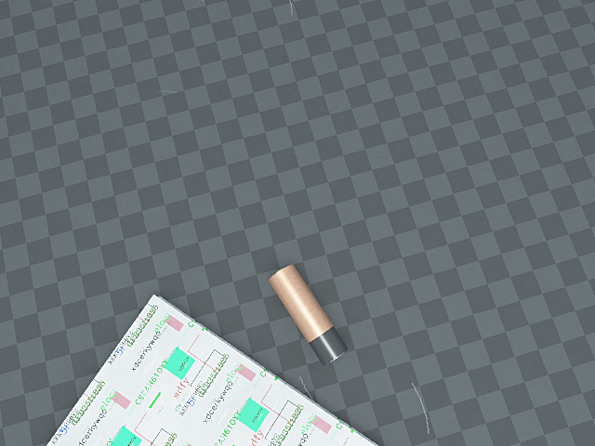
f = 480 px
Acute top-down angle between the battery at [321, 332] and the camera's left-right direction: 57°
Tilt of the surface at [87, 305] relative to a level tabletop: 0°
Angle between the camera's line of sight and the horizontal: 77°
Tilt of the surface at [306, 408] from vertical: 90°
